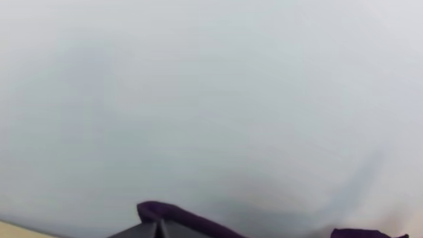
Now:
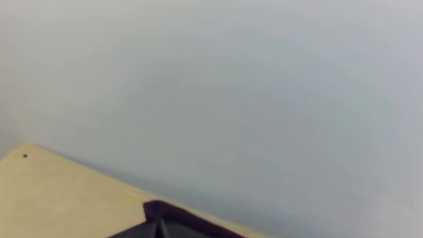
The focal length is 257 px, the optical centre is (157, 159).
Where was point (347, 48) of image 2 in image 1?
[100, 133]
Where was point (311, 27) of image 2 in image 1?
[66, 126]
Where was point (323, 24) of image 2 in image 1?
[75, 122]
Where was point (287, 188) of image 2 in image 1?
[97, 218]
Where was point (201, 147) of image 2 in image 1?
[31, 200]
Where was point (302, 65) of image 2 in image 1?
[69, 150]
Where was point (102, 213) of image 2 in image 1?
out of view
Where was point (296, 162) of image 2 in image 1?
[94, 203]
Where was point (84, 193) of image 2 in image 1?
out of view
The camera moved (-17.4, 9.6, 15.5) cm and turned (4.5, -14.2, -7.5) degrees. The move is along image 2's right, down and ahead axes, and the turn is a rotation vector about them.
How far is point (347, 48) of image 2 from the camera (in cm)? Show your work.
Same point in image 1: (100, 133)
Lens distortion: too large to triangulate
Estimated depth ≈ 18.2 cm
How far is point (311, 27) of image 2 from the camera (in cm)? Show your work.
Same point in image 1: (66, 126)
Lens distortion: too large to triangulate
Estimated depth ≈ 18.3 cm
